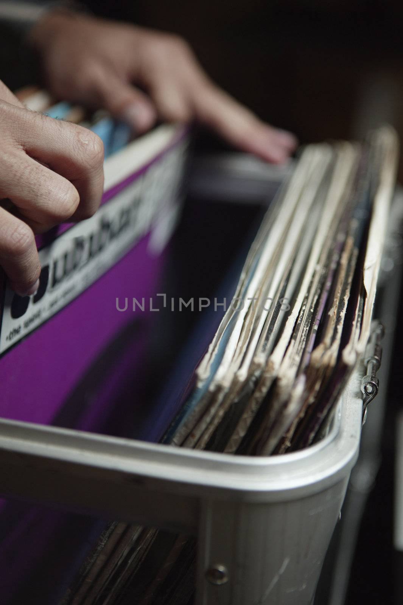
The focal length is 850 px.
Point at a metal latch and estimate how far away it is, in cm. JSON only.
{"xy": [372, 366], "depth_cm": 44.2}
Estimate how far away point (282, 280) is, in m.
0.460
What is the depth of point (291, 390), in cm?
38.8
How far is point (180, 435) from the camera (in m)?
0.409
